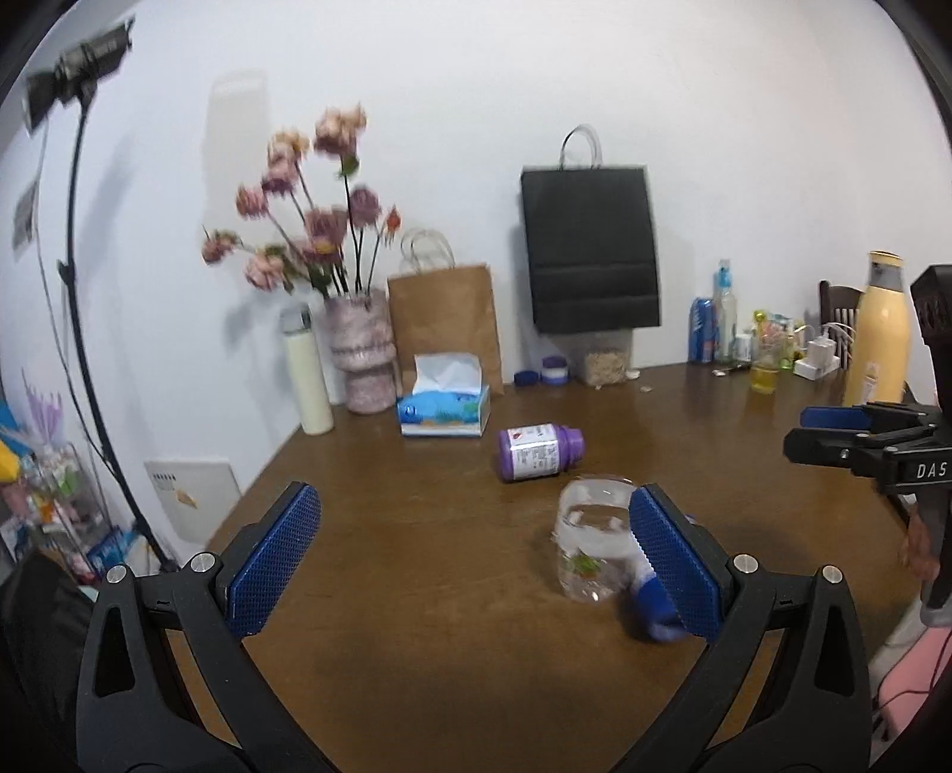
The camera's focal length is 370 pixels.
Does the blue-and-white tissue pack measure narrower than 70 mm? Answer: no
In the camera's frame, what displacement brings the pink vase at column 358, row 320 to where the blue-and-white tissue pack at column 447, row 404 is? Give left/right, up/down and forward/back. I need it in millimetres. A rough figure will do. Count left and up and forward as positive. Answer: -170, -145, -73
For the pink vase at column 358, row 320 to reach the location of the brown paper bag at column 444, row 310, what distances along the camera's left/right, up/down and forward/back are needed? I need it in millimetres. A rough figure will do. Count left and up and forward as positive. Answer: -154, 28, 66
